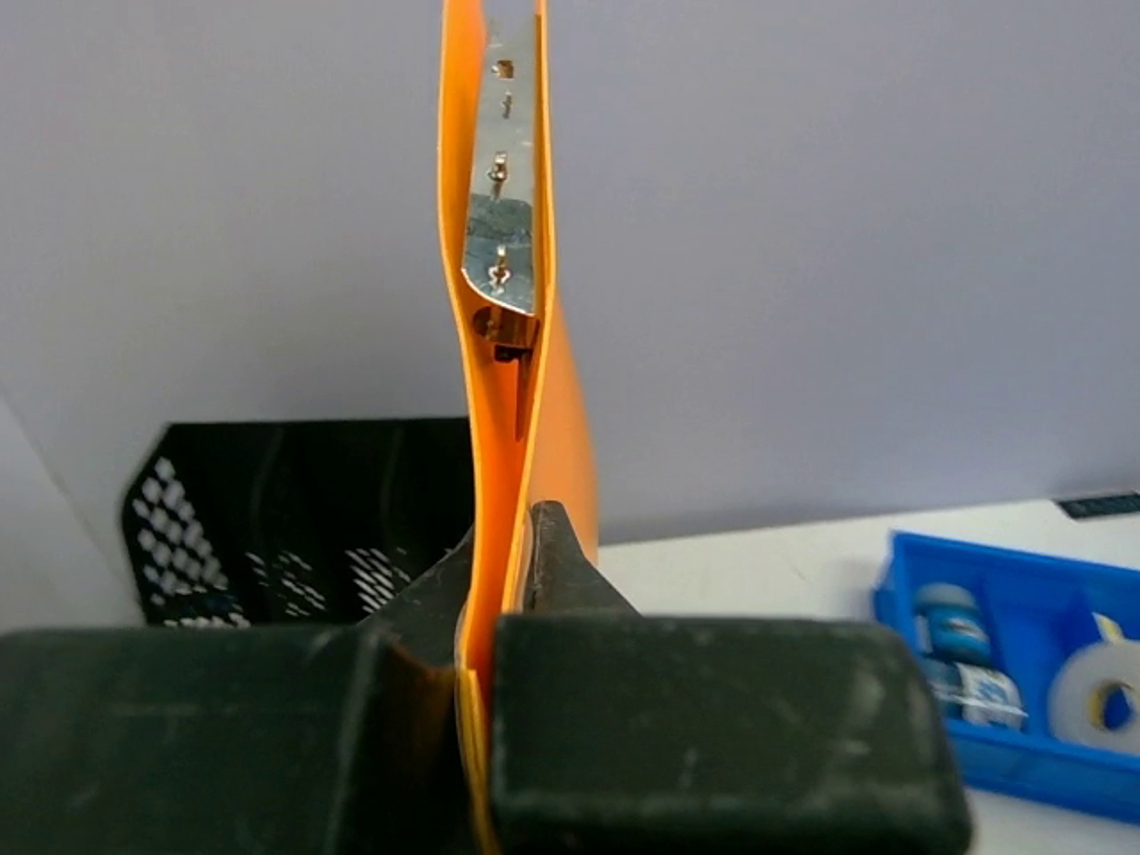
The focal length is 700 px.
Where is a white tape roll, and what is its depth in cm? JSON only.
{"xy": [1098, 672], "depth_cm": 56.2}
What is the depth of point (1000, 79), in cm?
49.8
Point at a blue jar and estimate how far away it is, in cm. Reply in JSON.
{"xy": [948, 615], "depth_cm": 60.2}
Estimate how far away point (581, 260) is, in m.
0.542
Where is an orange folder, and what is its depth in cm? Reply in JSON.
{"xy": [524, 392], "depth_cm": 12.2}
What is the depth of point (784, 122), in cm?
49.6
